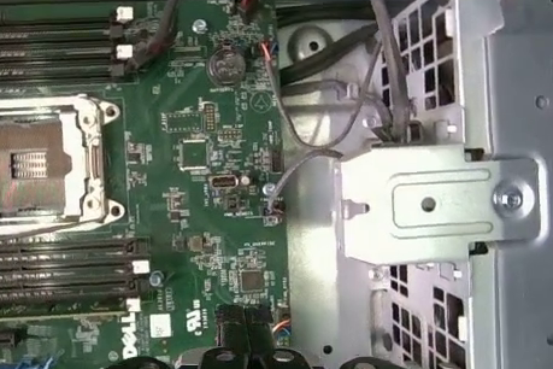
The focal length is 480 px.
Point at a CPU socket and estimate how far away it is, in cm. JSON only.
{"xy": [27, 154], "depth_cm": 26.6}
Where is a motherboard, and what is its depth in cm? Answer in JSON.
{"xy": [51, 197], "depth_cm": 26.6}
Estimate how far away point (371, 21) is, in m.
0.297
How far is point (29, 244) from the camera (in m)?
0.267
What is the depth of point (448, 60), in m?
0.211
